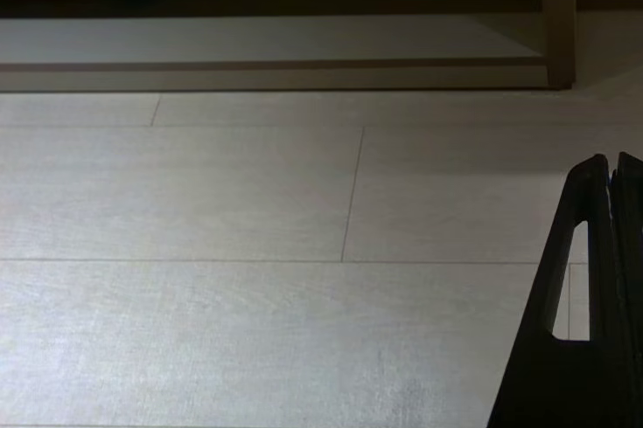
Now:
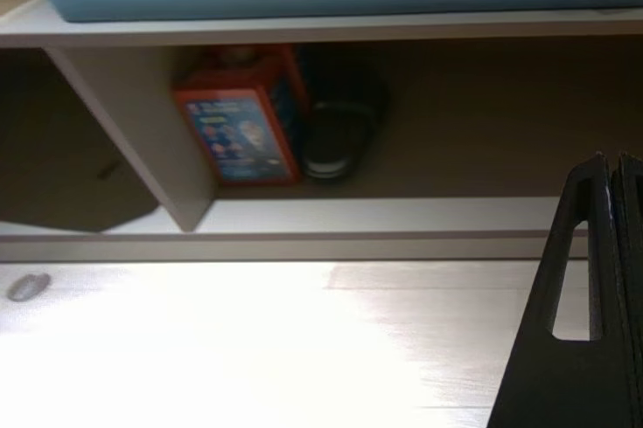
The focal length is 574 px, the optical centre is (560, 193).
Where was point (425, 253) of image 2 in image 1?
[253, 85]
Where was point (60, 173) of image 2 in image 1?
out of view
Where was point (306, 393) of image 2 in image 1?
[126, 246]
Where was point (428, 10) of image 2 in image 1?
out of view
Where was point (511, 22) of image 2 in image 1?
out of view
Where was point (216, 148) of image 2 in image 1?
out of view
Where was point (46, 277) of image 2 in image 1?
out of view
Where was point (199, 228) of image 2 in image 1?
out of view
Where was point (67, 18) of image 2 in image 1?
out of view
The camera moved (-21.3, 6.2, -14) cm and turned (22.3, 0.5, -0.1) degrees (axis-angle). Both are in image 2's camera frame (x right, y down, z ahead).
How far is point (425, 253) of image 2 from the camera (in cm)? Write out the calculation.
In image 1: (253, 85)
Lens distortion: small
With the camera's turn undone = (253, 85) rotated by (-22.3, -0.5, 0.1) degrees = (245, 311)
Disparity in x = 245 − 425 = -180 px
Pixels from centre = 245 − 560 = -315 px
Depth = (focal length × move right − pixels from centre × move ahead) ÷ disparity = (574 × (-21.3) − (-315) × (-14)) ÷ (-180) = (-12226.2 − 4410) ÷ (-180) = -16636.2 ÷ (-180) = 92.4 cm
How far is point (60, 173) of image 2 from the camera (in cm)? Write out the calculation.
In image 1: out of view, so can't triangulate
Depth ≈ 100.8 cm
